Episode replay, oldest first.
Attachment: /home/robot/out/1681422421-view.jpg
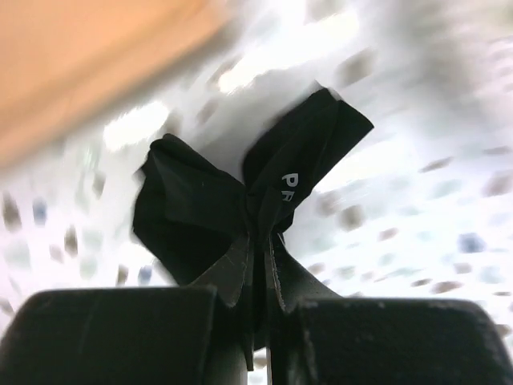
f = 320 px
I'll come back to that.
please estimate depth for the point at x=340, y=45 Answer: 222 mm
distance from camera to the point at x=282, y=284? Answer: 83 mm
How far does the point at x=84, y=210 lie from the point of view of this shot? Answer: 268 mm
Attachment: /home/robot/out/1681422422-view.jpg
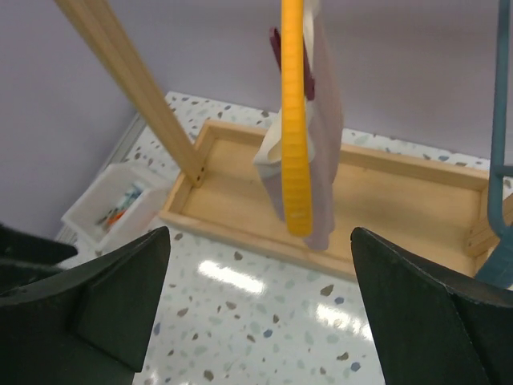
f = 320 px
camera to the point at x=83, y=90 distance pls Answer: 686 mm
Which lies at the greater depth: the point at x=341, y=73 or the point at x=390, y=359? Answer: the point at x=341, y=73
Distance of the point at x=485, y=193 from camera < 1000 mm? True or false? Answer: true
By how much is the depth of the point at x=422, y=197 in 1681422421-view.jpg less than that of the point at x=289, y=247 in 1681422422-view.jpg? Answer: 275 mm
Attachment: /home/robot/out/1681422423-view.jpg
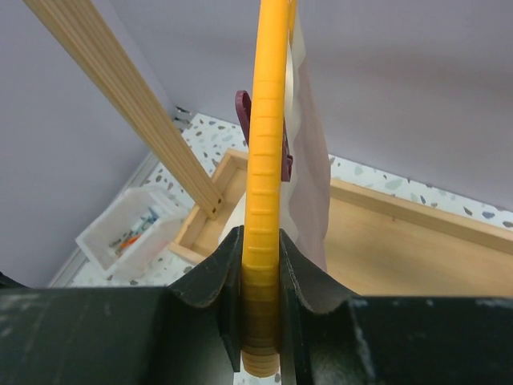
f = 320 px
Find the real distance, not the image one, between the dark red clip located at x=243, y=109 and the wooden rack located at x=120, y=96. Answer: 266 mm
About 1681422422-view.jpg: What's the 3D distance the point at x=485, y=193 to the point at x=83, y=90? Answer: 829 mm
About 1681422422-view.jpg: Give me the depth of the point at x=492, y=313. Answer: 58 mm
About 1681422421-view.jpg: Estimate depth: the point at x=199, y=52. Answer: 225 mm
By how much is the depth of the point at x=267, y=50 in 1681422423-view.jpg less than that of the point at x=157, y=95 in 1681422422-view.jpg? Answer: 354 mm
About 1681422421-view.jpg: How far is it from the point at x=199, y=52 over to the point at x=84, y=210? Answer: 163 mm
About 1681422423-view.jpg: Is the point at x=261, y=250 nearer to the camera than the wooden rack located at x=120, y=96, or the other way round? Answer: the point at x=261, y=250
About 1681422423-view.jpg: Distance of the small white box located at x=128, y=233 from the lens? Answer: 666 mm
